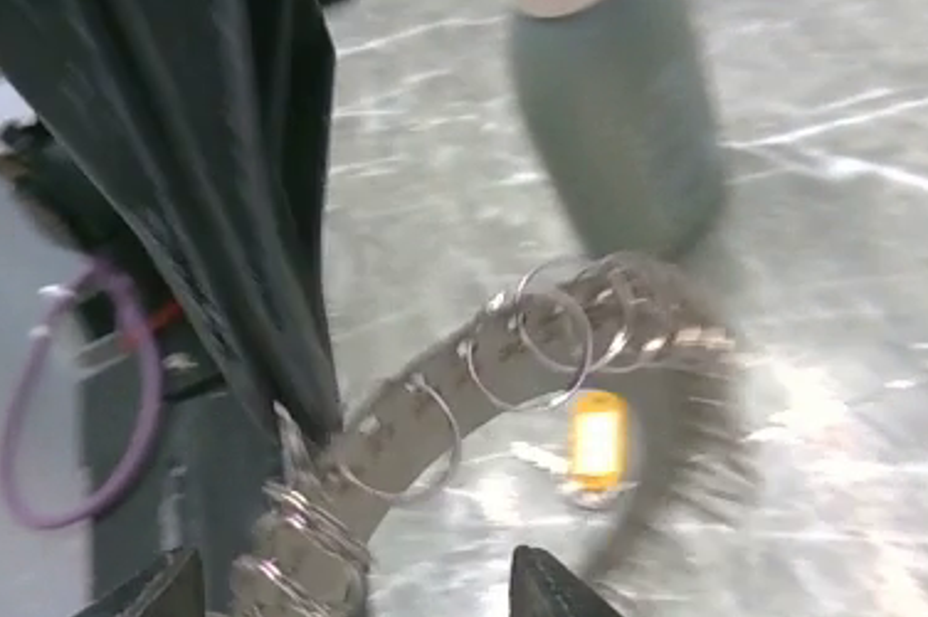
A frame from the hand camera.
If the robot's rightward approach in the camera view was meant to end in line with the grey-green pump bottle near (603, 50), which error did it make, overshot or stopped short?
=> stopped short
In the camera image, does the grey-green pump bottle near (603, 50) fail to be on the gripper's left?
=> yes
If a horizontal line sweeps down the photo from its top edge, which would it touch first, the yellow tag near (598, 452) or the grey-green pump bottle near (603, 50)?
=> the grey-green pump bottle
